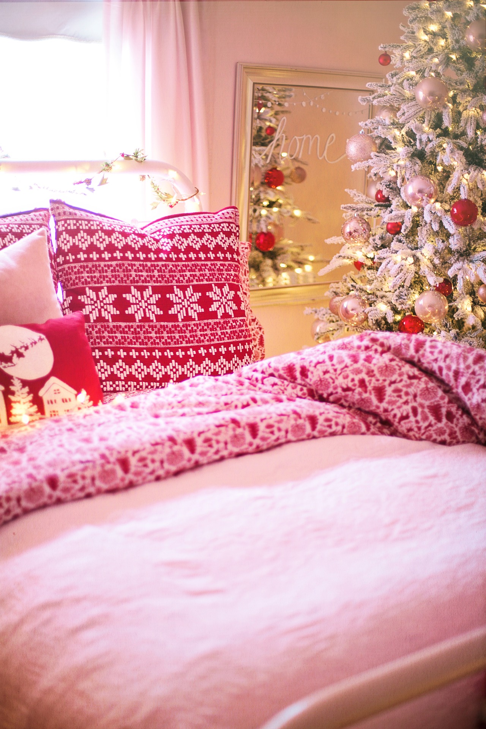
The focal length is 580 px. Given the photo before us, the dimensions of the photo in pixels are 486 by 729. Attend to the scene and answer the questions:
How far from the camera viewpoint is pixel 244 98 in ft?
8.79

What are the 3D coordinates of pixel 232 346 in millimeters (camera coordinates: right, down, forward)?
(-27, -50, 1569)

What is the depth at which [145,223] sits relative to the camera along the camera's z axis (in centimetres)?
186

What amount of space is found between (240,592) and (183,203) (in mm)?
1990

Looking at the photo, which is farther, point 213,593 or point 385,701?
point 213,593

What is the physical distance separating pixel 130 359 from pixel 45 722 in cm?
92

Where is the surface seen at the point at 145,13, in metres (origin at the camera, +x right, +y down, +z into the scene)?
(-0.39, -1.41, 2.32)

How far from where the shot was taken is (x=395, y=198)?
2225 millimetres

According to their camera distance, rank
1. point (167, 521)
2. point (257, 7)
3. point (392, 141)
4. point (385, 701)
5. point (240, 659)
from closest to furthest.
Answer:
point (385, 701), point (240, 659), point (167, 521), point (392, 141), point (257, 7)

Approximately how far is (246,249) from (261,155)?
1126 mm

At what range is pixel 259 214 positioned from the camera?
286 cm

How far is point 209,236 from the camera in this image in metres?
1.63

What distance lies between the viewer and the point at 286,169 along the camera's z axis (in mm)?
2885

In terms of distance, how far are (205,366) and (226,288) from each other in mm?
234

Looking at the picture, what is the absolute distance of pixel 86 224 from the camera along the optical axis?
151 cm

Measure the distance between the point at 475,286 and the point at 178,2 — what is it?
5.43 feet

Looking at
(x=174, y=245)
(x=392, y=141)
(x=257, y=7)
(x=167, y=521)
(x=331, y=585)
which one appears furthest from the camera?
(x=257, y=7)

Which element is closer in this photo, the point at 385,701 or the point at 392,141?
the point at 385,701

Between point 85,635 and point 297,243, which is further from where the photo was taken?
point 297,243

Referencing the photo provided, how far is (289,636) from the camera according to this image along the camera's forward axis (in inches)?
24.1

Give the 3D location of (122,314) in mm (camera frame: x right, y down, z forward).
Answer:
(-302, -125, 1447)

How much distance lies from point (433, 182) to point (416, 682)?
196cm

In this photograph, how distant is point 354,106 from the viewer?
9.84 ft
